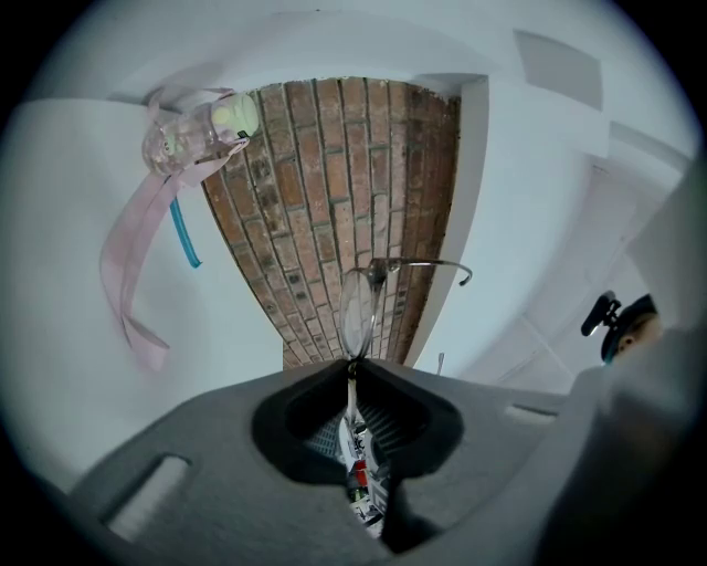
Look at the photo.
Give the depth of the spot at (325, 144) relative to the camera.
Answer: ~321 mm
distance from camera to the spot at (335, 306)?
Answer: ~659 mm
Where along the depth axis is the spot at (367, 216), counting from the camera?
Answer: ~467 mm
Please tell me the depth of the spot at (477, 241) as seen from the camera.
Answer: ~441 mm
